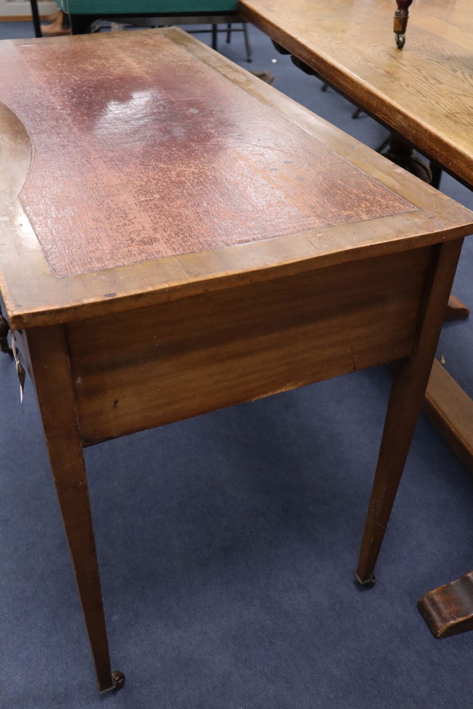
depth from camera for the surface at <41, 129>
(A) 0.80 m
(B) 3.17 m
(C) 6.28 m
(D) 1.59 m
D
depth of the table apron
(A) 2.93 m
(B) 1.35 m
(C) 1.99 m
B
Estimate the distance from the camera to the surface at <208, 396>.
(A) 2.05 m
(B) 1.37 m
B
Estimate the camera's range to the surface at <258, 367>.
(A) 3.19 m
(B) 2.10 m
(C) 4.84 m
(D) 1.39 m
D
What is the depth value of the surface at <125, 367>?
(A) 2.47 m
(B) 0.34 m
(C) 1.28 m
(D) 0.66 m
C
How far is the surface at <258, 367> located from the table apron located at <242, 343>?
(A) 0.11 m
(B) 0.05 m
B
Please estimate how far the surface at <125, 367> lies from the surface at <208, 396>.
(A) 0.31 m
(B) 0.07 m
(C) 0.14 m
C
